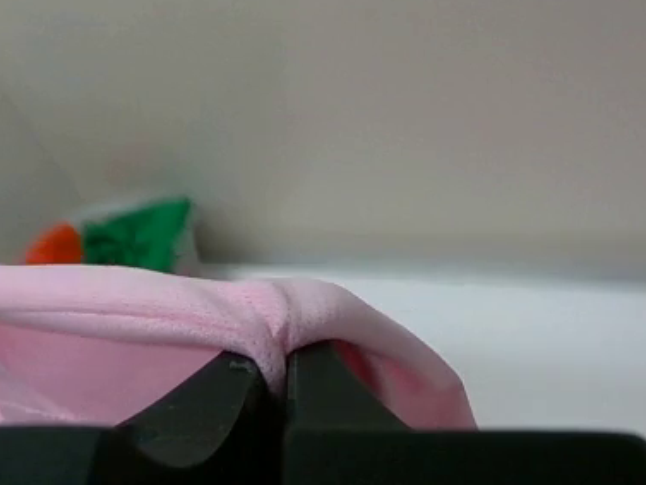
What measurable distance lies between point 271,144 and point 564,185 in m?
0.358

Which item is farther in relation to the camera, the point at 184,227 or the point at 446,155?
the point at 184,227

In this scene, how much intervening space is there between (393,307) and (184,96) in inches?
14.63

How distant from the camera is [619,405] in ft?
2.116

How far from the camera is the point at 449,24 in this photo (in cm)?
63.8

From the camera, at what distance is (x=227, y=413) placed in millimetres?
84

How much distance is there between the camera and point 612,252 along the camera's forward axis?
0.768 meters

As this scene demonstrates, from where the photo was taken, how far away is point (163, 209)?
36.37 inches

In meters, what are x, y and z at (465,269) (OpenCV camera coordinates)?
(0.173, 0.033, 0.824)

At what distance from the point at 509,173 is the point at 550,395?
246mm

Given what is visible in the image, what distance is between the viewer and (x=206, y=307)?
127 mm

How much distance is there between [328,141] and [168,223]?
257 millimetres

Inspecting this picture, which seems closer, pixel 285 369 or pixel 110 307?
pixel 285 369

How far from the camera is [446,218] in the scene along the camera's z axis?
33.74 inches

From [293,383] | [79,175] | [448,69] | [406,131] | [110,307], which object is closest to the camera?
[293,383]

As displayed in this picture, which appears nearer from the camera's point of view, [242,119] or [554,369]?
[554,369]

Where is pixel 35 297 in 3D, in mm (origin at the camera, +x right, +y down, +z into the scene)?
(-67, 13, 157)

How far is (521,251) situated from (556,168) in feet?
0.401

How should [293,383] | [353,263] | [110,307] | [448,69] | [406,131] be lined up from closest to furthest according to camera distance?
[293,383]
[110,307]
[448,69]
[406,131]
[353,263]

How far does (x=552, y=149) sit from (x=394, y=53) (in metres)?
0.198

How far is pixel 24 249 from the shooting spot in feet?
3.385

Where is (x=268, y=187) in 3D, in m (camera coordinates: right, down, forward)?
(-0.076, -0.076, 0.931)

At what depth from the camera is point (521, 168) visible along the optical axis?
2.465 feet
